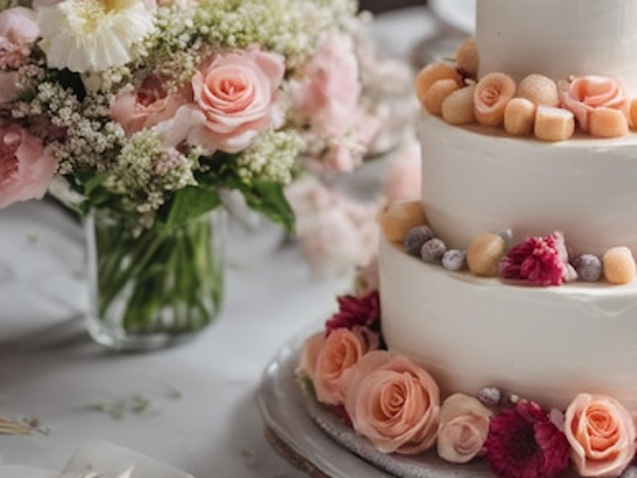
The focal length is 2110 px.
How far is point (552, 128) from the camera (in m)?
1.240
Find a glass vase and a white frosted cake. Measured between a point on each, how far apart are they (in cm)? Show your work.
Glass vase: pixel (153, 278), depth ≈ 146.1 cm
White frosted cake: pixel (573, 232), depth ≈ 126.3 cm
Difference in the image plane ≈ 28.4 cm
Depth difference = 146.1 − 126.3 = 19.8 cm
Distance = √(difference in the image plane² + depth difference²) = √(28.4² + 19.8²) = 34.6 cm
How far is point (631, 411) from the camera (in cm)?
126.4
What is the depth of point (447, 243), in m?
1.303
